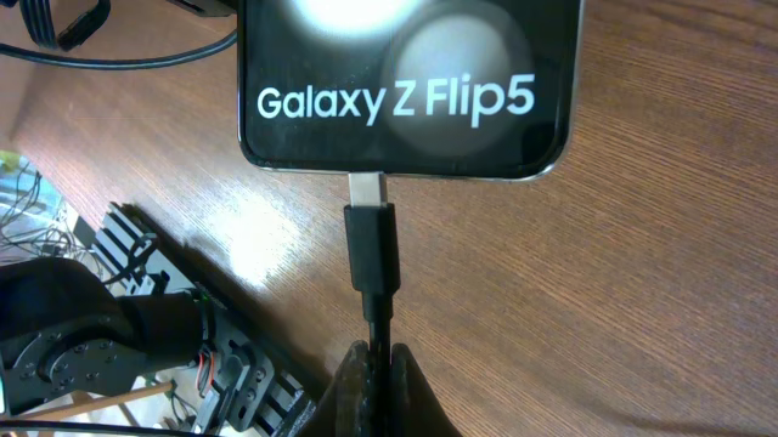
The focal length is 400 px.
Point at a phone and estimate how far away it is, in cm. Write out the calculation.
Location: (406, 86)
Edge pixels: (240, 89), (574, 89)
Apparent size = 574 - 240 = 334 px
Real size ≈ 6.8 cm
Distance from the camera = focal length * real size / apparent size = 400 * 6.8 / 334 = 8.1 cm
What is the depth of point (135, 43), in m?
0.50
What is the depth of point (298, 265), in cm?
33.9
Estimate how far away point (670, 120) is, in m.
0.23
